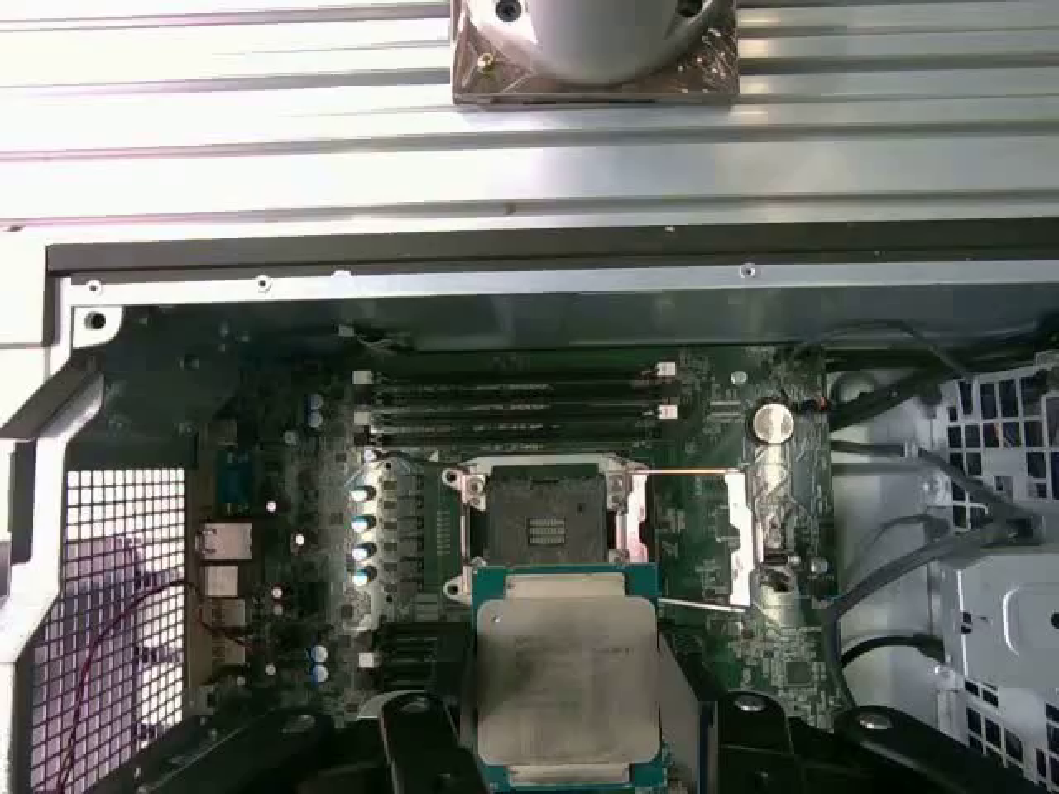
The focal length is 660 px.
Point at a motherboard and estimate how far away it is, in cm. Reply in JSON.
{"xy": [376, 472], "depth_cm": 33.0}
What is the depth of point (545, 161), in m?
0.367
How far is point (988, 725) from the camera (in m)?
0.305
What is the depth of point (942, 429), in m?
0.335
